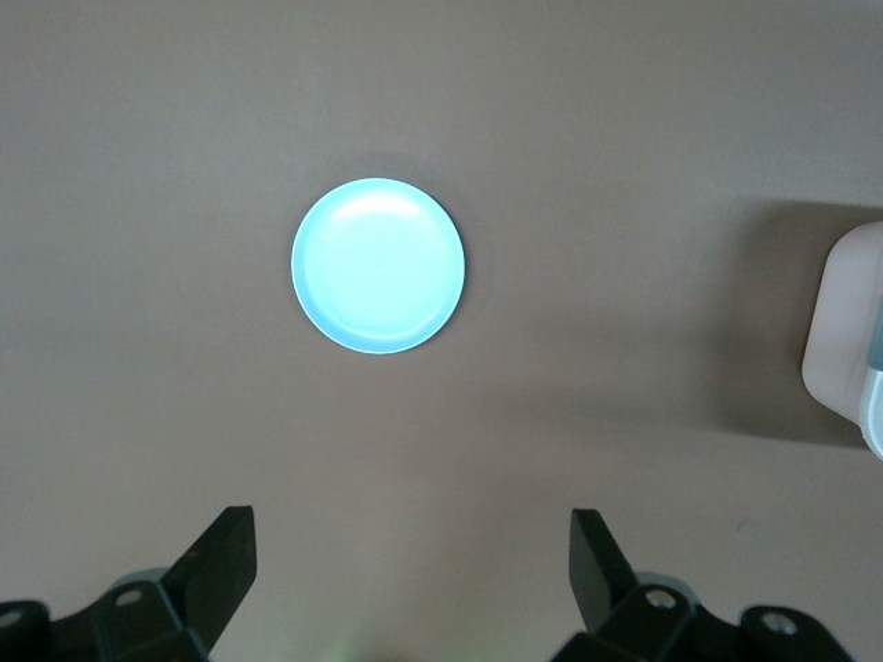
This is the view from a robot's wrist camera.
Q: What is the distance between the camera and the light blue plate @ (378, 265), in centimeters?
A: 58 centimeters
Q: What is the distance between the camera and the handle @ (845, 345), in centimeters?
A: 49 centimeters
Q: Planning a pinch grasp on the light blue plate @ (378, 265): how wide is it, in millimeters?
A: 186 millimeters
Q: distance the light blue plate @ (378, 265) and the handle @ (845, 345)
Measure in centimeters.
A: 46 centimeters
